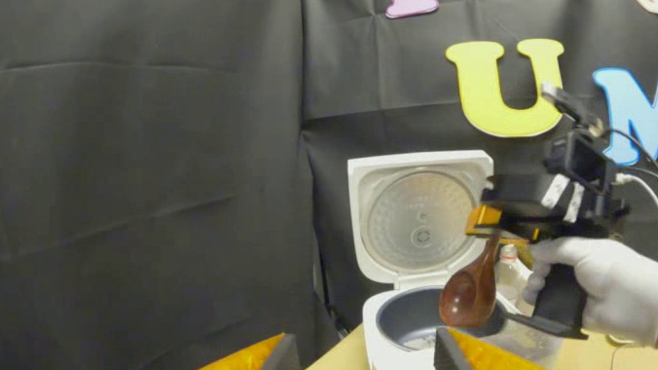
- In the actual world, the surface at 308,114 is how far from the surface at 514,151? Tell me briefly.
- Roughly 719 mm.
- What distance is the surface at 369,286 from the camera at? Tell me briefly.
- 1060 mm, roughly.
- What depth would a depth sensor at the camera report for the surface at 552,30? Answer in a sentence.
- The surface at 552,30 sits about 639 mm away.
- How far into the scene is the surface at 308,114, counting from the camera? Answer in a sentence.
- The depth is 1112 mm.
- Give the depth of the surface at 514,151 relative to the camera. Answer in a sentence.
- It's roughly 766 mm from the lens.
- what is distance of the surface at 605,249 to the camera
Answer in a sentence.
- It's 150 mm away.
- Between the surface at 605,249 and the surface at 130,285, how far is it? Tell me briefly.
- roughly 827 mm
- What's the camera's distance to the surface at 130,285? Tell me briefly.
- Around 588 mm.
